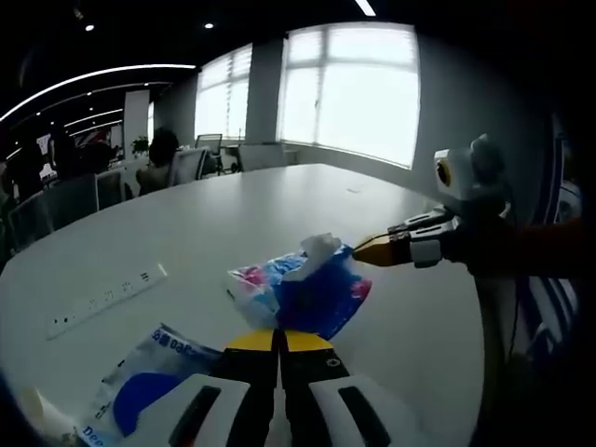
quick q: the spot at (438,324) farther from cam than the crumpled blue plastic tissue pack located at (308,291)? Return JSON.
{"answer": true}
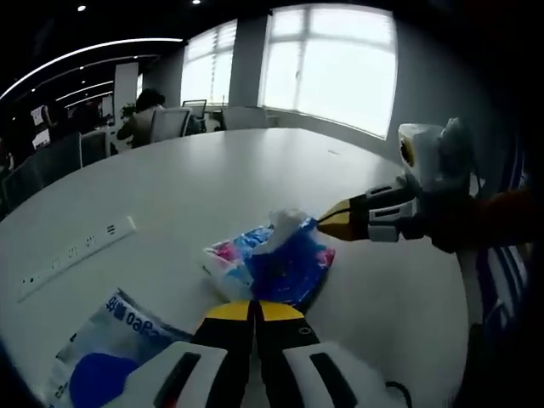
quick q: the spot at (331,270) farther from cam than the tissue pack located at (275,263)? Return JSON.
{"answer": true}
